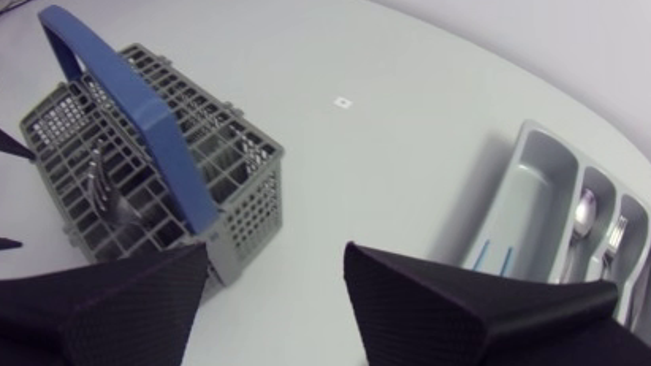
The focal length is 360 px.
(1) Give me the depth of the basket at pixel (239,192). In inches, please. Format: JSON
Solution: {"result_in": 8.8}
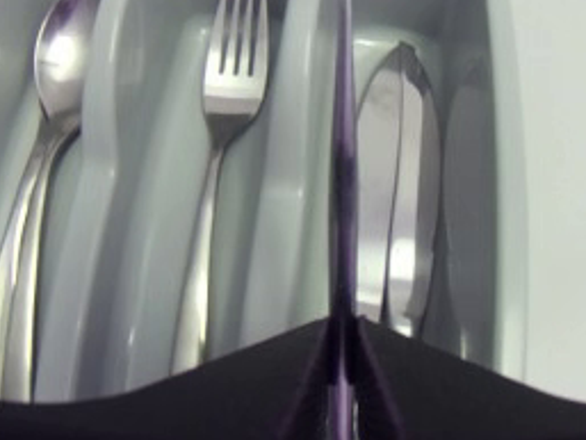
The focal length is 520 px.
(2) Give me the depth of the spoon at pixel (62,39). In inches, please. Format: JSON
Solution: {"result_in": 7.4}
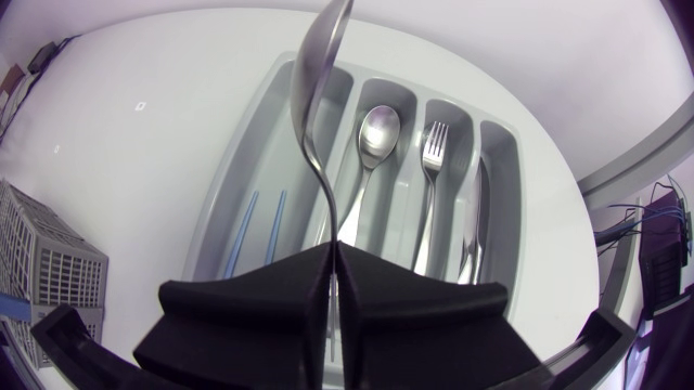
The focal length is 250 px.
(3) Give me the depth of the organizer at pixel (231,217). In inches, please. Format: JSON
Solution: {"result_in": 8.0}
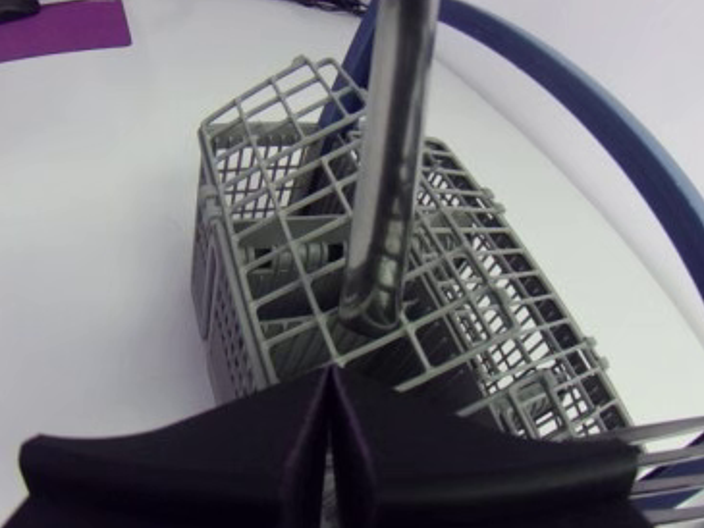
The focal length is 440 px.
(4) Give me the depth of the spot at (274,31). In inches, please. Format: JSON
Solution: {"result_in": 24.9}
